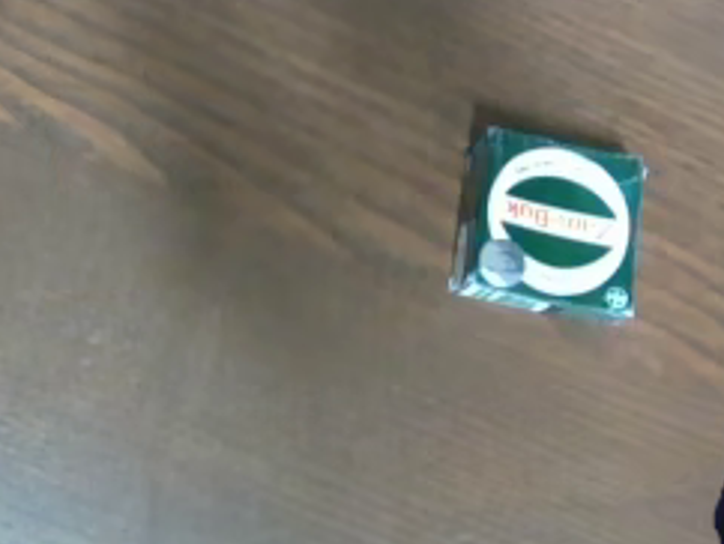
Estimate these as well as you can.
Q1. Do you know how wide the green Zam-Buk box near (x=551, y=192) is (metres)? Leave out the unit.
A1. 0.065

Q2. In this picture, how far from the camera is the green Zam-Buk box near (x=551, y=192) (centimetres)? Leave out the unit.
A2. 36.6

